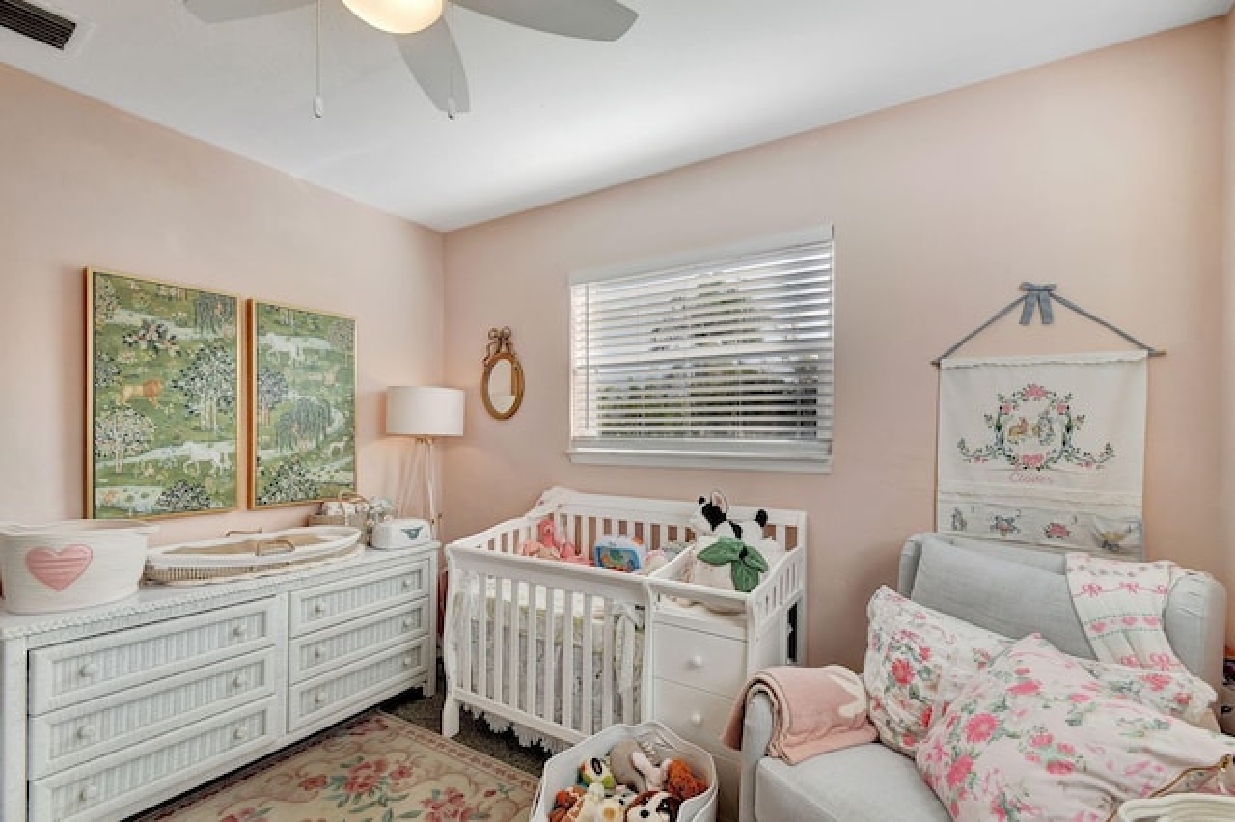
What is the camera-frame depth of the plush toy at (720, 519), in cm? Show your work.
Opposite edges: (695, 511), (768, 522)
Physical size across the view: about 30.4 cm
Apparent size = sqrt((768 - 695)^2 + (522 - 511)^2) = 74 px
Focal length: about 560 px
Depth = focal length * physical size / apparent size = 560 * 30.4 / 74 = 230.1 cm
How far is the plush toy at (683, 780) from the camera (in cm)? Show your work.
Opposite edges: (664, 784), (708, 784)
Physical size across the view: about 13.0 cm
Apparent size = 708 - 664 = 44 px
Depth = focal length * physical size / apparent size = 560 * 13.0 / 44 = 165.5 cm
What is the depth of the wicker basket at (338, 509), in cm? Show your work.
Opposite edges: (308, 519), (367, 525)
Physical size across the view: about 28.6 cm
Apparent size = sqrt((367 - 308)^2 + (525 - 519)^2) = 59 px
Depth = focal length * physical size / apparent size = 560 * 28.6 / 59 = 271.5 cm
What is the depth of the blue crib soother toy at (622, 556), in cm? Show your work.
Opposite edges: (592, 554), (646, 554)
Physical size across the view: about 23.4 cm
Apparent size = 646 - 592 = 54 px
Depth = focal length * physical size / apparent size = 560 * 23.4 / 54 = 242.7 cm
